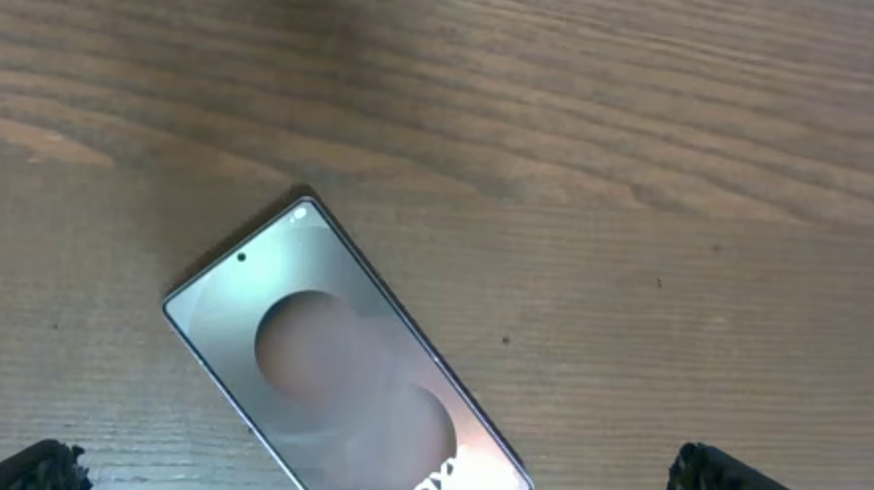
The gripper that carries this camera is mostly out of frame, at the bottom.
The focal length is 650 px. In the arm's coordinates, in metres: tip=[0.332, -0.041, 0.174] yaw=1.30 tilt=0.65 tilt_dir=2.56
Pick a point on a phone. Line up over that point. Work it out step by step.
Phone: pixel (306, 342)
Where the gripper would land: (278, 398)
Offset right in the picture: about 0.011 m
Offset up in the picture: about 0.024 m
Picture right, in the arm's axes = (cos(yaw), sin(yaw)) = (cos(1.30), sin(1.30)) = (0.267, 0.964)
Picture up, in the arm's axes = (-sin(yaw), cos(yaw)) = (-0.964, 0.267)
Move = offset right * picture right + offset up * picture up = 0.011 * (0.267, 0.964) + 0.024 * (-0.964, 0.267) = (-0.020, 0.017) m
New position = tip + move = (0.332, -0.041) + (-0.020, 0.017) = (0.312, -0.024) m
Length of the move = sqrt((-0.020)^2 + 0.017^2) = 0.026 m
Already lined up (within 0.02 m)? 0.026 >= 0.02, so no
